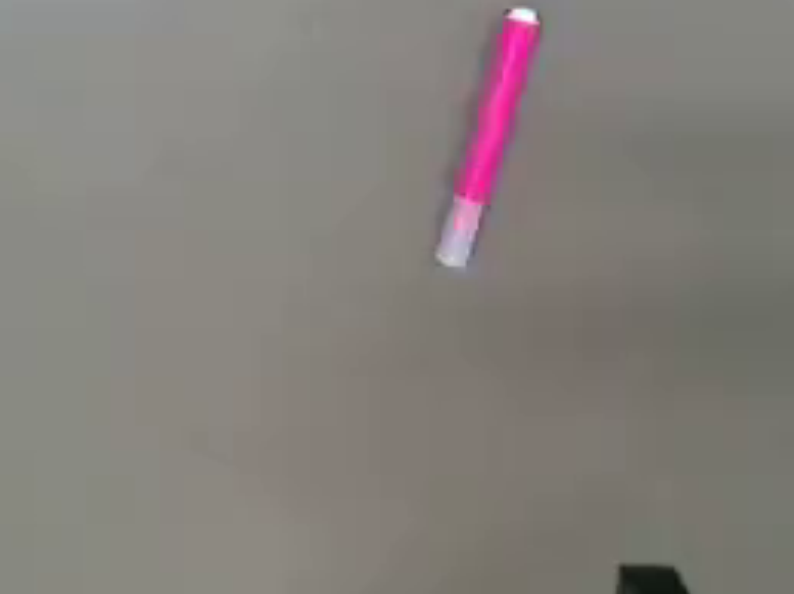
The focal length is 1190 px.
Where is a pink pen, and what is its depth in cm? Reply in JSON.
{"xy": [519, 29], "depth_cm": 57.9}
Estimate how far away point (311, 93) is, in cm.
59.8
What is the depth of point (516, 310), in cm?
61.2
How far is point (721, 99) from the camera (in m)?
0.591
